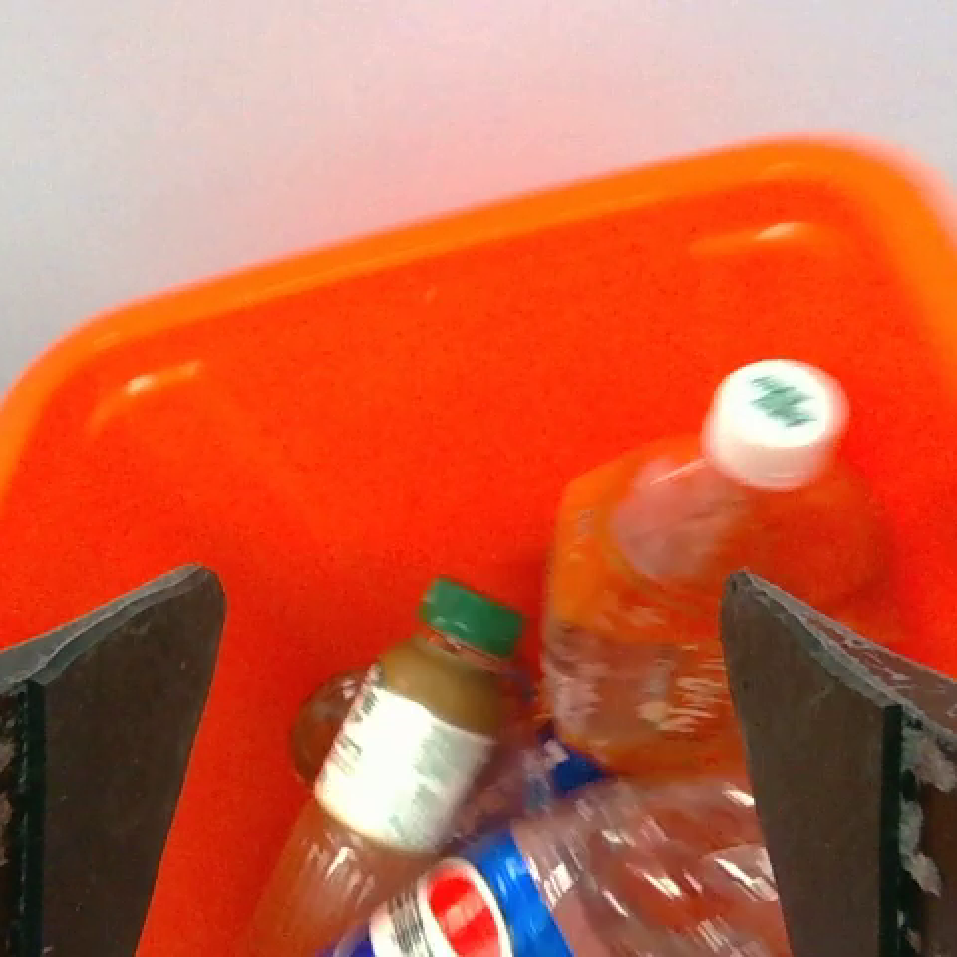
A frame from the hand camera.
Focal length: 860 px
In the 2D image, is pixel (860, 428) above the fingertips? Yes.
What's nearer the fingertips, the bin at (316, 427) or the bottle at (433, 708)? The bottle.
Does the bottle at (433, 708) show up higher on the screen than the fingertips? No.
